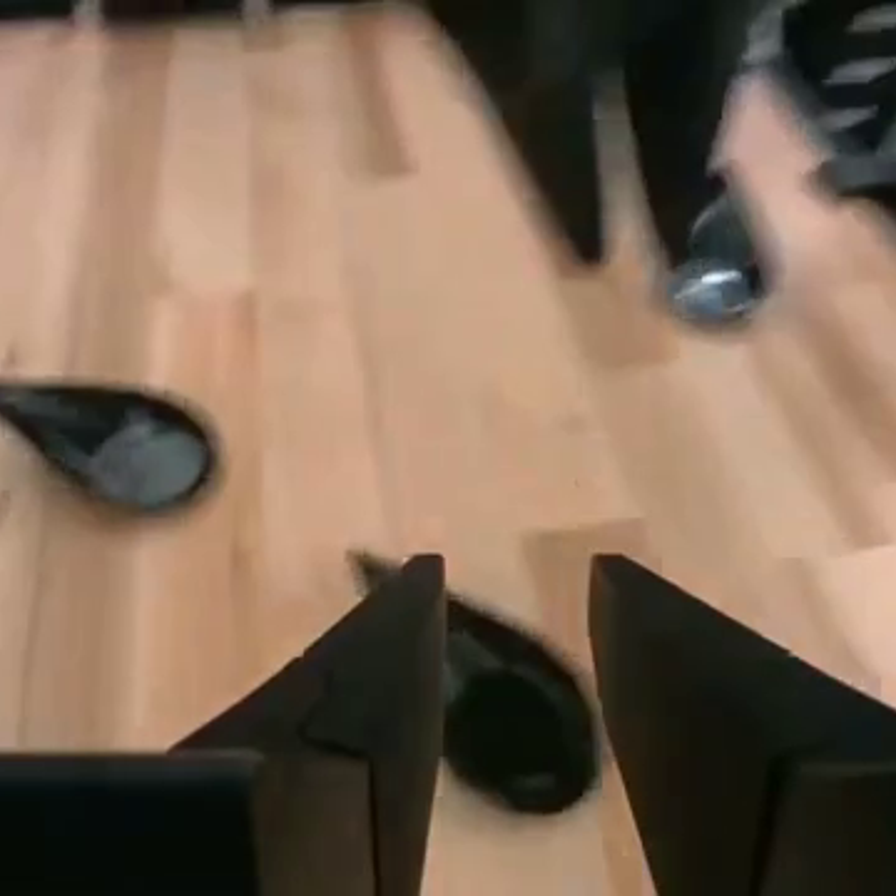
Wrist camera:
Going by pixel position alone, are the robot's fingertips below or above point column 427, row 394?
In the photo, the robot's fingertips are below point column 427, row 394.
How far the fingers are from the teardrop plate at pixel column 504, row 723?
14.2 centimeters in a straight line.
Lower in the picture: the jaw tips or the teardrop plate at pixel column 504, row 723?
The teardrop plate at pixel column 504, row 723 is lower in the picture.
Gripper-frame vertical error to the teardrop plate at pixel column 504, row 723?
You'd move 10.0 centimeters down.
